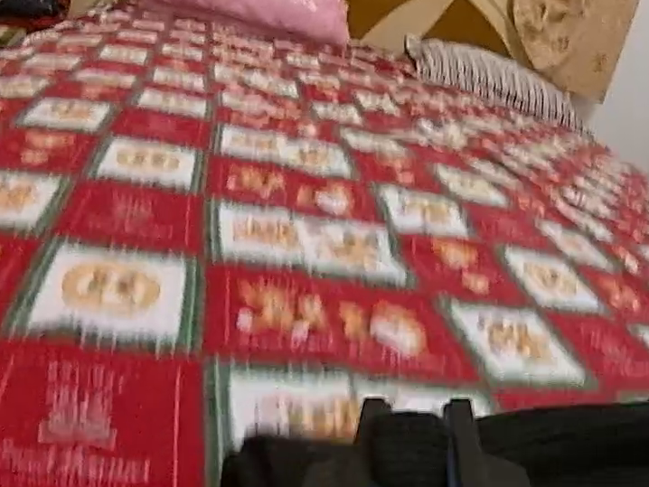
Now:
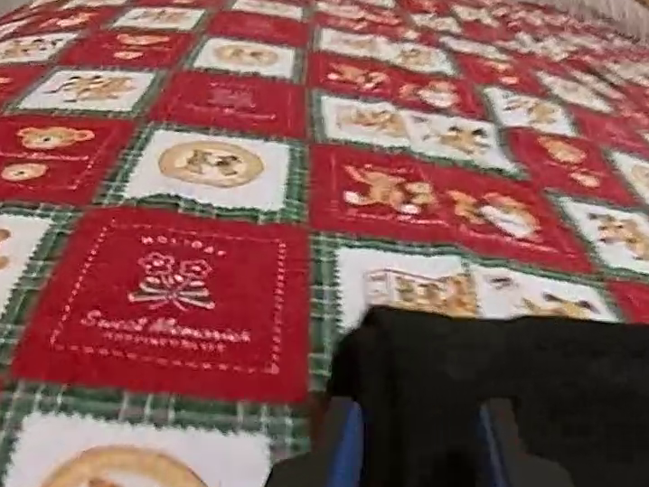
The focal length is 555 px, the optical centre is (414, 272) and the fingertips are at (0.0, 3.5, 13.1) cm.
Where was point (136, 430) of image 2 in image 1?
out of view
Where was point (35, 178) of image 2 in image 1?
out of view
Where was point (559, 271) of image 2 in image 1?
[445, 384]
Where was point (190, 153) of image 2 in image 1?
[90, 276]
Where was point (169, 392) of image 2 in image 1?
out of view
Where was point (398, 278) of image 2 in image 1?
[287, 402]
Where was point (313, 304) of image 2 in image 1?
[207, 432]
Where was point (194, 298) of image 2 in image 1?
[98, 431]
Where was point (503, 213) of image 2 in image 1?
[391, 328]
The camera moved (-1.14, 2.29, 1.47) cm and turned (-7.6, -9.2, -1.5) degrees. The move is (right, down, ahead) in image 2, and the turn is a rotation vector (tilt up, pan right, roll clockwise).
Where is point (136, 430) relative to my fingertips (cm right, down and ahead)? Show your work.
In image 1: out of view, so can't triangulate
Depth ≈ 13.7 cm
Right of the camera ≈ -7.8 cm
Down from the camera ≈ 4.4 cm
From the fingertips = (right, down, depth) - fingertips = (-7.8, 4.4, 13.7) - (0.0, 3.5, 13.1) = (-7.8, 0.9, 0.6) cm
Would the fingertips close on that exact spot? no
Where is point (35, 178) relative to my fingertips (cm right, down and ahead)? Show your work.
In image 1: out of view, so can't triangulate
Depth ≈ 20.7 cm
Right of the camera ≈ -17.2 cm
Down from the camera ≈ -4.3 cm
From the fingertips = (right, down, depth) - fingertips = (-17.2, -4.3, 20.7) - (0.0, 3.5, 13.1) = (-17.2, -7.8, 7.6) cm
Would the fingertips close on that exact spot? no
